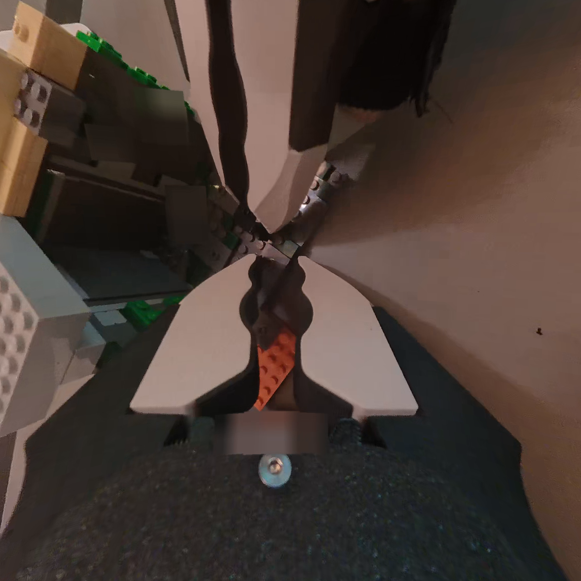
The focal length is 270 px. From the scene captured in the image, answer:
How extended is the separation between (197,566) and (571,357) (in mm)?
141

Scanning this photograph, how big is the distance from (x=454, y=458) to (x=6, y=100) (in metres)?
0.157

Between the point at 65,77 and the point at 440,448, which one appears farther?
the point at 65,77

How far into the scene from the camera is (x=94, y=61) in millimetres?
91

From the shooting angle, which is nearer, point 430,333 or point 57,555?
point 57,555

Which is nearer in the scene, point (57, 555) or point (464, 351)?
point (57, 555)

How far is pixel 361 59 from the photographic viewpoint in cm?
7.0

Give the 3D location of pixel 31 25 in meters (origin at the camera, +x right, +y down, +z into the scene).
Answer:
(-0.080, -0.082, 0.078)

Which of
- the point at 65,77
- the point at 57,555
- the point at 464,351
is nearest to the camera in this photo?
the point at 57,555

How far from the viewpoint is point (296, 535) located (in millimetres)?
43

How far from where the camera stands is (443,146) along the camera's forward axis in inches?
4.71

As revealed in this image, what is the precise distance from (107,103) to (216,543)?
0.459ft

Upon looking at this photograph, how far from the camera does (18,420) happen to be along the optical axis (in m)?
0.085

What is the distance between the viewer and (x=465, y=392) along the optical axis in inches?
2.76

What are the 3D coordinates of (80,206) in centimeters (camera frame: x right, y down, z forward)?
(-9.1, -3.7, 11.3)

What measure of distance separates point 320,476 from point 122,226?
0.142 m

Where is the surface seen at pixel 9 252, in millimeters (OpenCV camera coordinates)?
(-87, -12, 81)

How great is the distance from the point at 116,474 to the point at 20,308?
0.058 metres

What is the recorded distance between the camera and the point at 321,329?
0.281ft

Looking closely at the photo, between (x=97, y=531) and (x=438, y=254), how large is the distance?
0.447 feet

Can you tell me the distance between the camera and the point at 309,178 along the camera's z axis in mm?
95

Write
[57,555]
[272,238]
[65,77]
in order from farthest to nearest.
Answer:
[272,238]
[65,77]
[57,555]

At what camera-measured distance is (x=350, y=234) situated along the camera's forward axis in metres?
0.137
